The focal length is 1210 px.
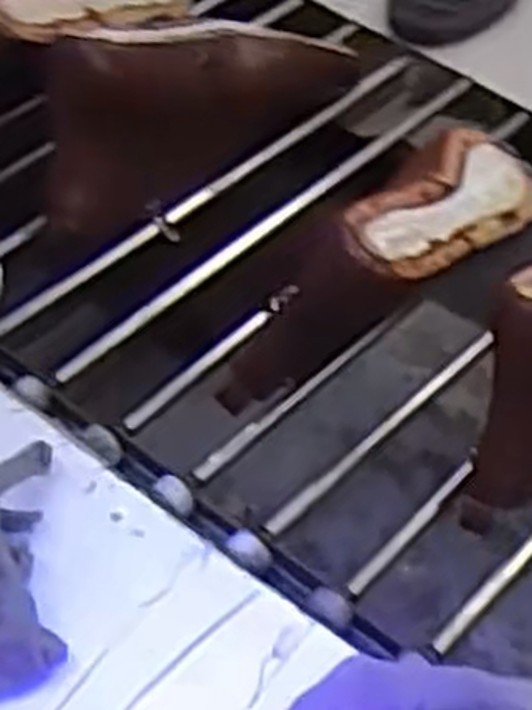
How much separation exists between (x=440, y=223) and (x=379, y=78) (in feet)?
0.853

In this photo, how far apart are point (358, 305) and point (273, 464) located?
0.484 ft

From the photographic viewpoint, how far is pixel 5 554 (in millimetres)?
594

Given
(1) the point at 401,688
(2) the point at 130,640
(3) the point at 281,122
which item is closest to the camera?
(1) the point at 401,688

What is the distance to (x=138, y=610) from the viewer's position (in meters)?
0.615

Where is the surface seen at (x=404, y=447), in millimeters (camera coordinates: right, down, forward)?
(105, 70, 901)

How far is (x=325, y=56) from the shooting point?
0.925 m

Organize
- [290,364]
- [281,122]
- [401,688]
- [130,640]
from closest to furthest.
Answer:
1. [401,688]
2. [130,640]
3. [290,364]
4. [281,122]

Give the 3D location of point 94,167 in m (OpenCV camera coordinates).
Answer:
(-0.111, -0.122, 0.811)

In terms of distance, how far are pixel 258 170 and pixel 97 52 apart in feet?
0.459

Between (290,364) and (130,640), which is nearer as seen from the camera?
(130,640)

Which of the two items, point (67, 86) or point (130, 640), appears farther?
point (67, 86)

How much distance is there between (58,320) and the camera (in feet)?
2.623

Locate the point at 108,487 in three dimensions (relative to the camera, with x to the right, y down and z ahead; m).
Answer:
(-0.084, 0.072, 0.656)

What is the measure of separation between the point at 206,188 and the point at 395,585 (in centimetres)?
31.2

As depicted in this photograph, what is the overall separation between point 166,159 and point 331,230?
0.122m

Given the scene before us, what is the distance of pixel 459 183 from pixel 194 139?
19.7cm

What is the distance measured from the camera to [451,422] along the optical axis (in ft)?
3.025

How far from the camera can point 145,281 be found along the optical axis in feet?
2.700

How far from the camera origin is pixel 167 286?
0.823 meters

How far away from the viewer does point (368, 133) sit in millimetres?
924

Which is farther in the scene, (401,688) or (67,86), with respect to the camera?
(67,86)

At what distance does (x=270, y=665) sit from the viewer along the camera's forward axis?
1.922ft
